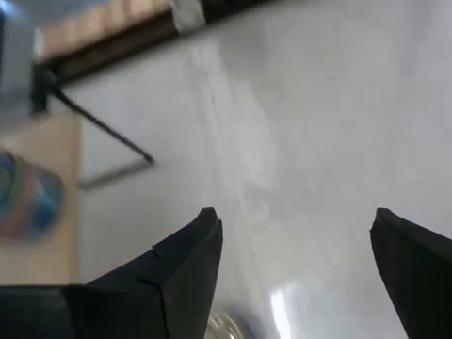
Input: Please report the left/right offset of the blue-and-red labelled tin seen at (12, 191) from the gripper. In cm, please.
Output: Left: 20.3 cm
Input: Give the along-axis distance from the fingertip plane to the blue-and-red labelled tin seen at (12, 191). In cm, please.
Output: 11.1 cm
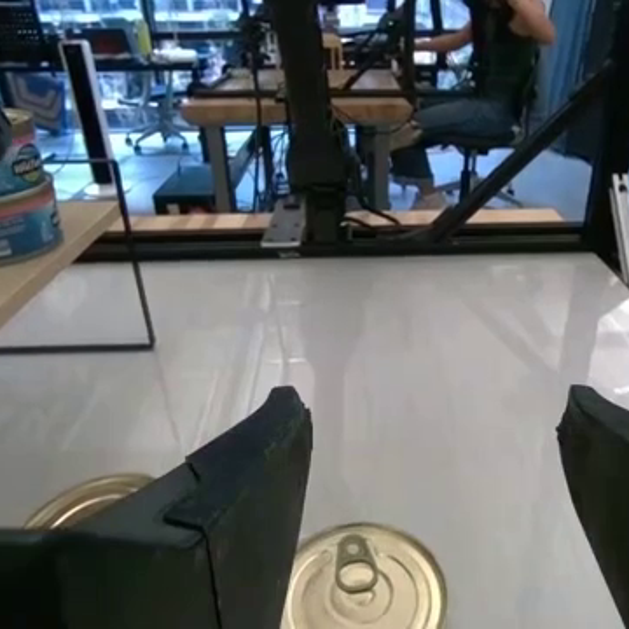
Input: Please report the left/right offset of the gold-lidded tin seen at (366, 573) from the gripper. In cm, please.
Output: Left: 1.8 cm
Input: Give the along-axis distance from the fingertip plane to the gold-lidded tin seen at (366, 573). In cm, please.
Output: 12.8 cm
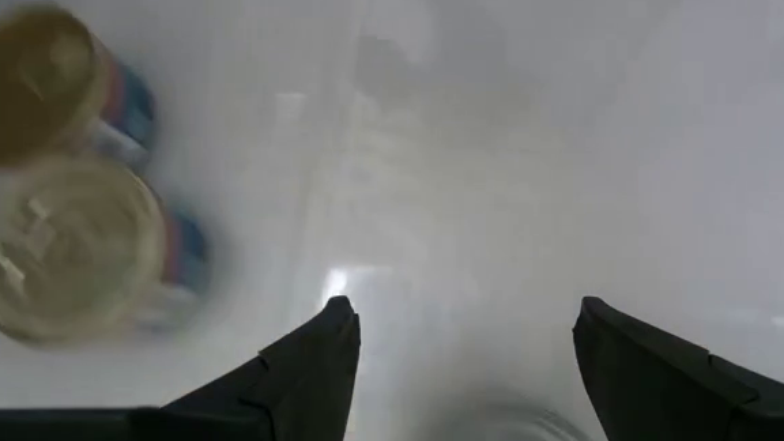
Input: Please report the left/right offset of the lid seen at (74, 256) from the gripper. In cm, please.
Output: Left: 16.6 cm
Input: Give the along-axis distance from the fingertip plane to the lid seen at (74, 256). In cm, please.
Output: 8.2 cm
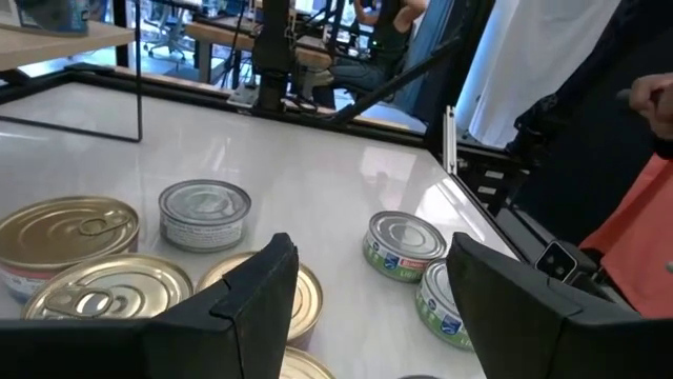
Input: Please report the left/right offset of the silver-lidded tin seen at (204, 205) from the gripper. In cm, please.
Output: Left: 14.2 cm
Input: Give the along-axis distance from the fingertip plane to the silver-lidded tin seen at (204, 205). In cm, please.
Output: 20.9 cm
